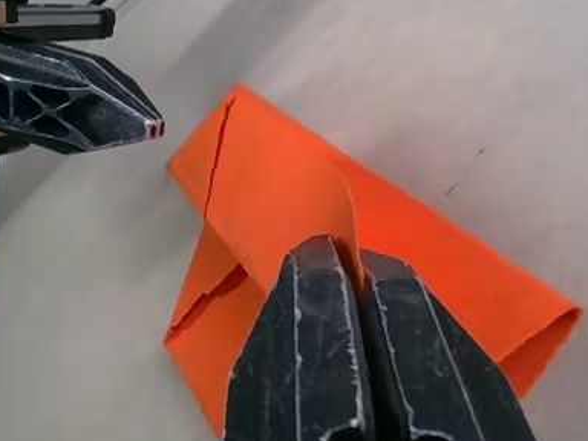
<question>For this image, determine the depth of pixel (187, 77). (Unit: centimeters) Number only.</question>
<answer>25.8</answer>
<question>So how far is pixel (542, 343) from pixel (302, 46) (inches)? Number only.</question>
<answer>5.7</answer>
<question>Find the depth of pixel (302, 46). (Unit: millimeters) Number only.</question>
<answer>217</answer>
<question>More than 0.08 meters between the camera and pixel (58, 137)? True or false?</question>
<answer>True</answer>
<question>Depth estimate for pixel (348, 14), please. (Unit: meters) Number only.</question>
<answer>0.210</answer>
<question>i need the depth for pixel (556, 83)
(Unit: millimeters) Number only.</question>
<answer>145</answer>
